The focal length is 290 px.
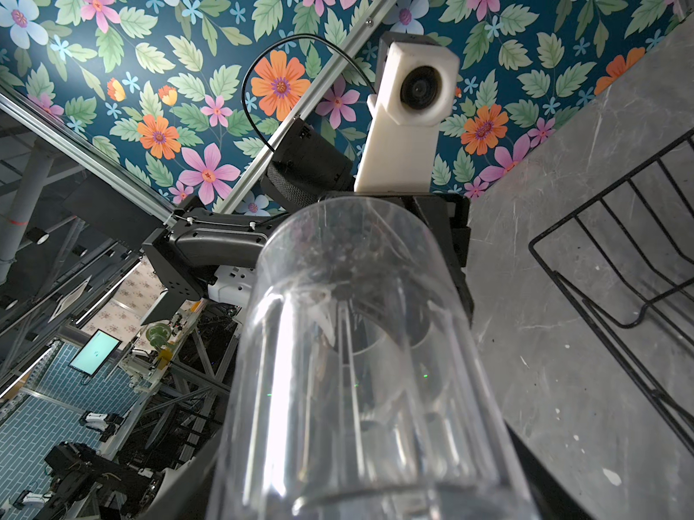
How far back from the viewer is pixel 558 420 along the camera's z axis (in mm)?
303

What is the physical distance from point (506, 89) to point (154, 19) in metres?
0.702

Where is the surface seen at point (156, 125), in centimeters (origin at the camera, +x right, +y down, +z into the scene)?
(-41.6, -27.7, 65.4)

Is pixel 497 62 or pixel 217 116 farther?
pixel 217 116

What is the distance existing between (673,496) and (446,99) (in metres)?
0.333

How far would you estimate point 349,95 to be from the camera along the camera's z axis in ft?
1.991

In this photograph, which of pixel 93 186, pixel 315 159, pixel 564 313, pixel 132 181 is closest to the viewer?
pixel 315 159

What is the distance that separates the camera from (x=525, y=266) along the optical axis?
1.436 ft

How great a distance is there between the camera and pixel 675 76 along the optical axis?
0.410 meters

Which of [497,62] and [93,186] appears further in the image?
[93,186]

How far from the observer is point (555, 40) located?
0.535 m

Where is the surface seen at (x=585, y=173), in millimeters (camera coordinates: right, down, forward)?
(382, -130, 443)

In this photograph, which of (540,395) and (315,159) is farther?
(540,395)

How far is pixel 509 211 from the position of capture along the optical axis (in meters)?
0.528

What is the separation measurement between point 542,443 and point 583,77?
2.161 feet

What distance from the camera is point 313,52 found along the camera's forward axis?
0.568m

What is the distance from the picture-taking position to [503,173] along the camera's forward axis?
0.673 meters

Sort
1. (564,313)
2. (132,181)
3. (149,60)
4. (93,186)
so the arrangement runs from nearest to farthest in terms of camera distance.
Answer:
1. (564,313)
2. (149,60)
3. (132,181)
4. (93,186)

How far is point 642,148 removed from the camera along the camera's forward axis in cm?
39.0

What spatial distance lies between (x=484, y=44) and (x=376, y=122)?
563 mm

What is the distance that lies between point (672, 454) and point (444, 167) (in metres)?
0.571

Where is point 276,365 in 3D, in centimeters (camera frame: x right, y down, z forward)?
(-1.7, 2.5, 7.5)

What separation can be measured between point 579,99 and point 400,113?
0.685m
